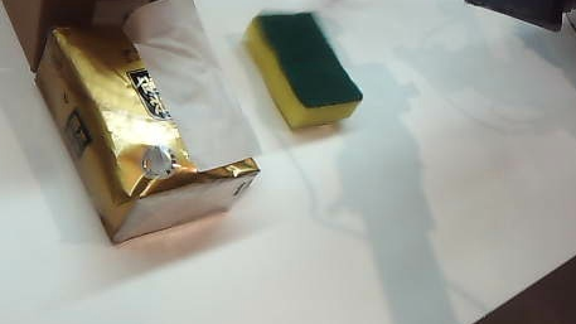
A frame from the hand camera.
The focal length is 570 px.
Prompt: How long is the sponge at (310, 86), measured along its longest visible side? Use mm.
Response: around 109 millimeters

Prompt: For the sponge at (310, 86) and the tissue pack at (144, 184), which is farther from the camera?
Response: the sponge

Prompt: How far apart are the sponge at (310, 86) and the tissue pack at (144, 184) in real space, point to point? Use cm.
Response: around 21.3 centimeters

